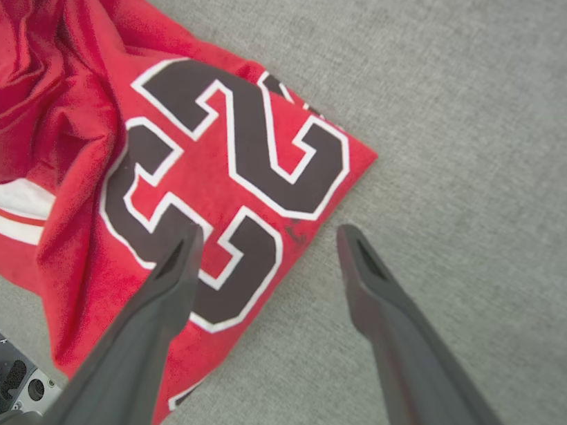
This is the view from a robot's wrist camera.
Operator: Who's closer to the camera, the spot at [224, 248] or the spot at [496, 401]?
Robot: the spot at [224, 248]
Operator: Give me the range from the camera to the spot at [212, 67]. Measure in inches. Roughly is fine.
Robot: ~5 inches
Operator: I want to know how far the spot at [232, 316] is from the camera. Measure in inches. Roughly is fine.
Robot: ~5 inches
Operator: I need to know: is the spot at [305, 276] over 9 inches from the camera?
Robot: nope
